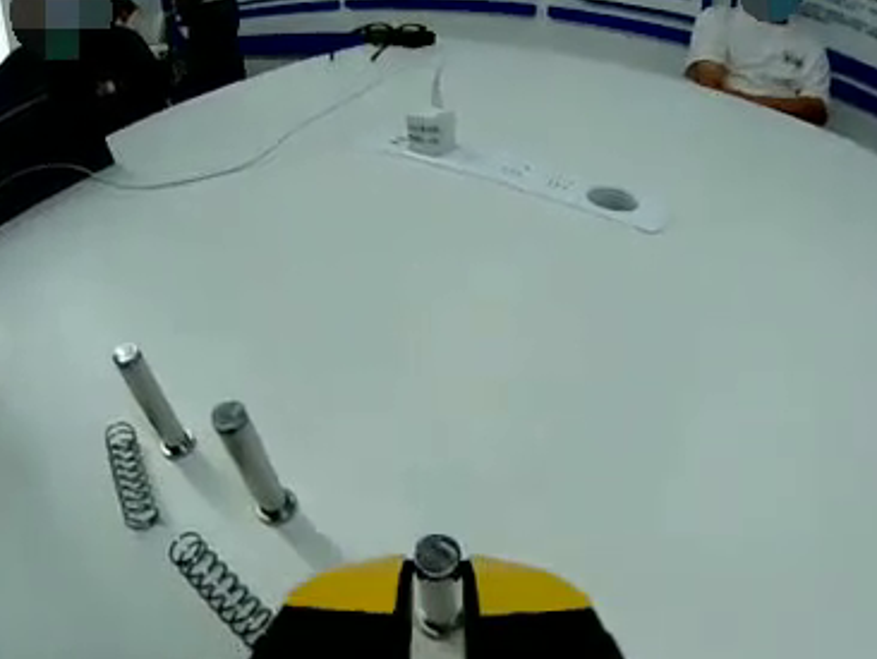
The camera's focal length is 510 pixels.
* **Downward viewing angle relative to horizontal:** 41 degrees
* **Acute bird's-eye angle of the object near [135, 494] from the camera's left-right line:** 55 degrees
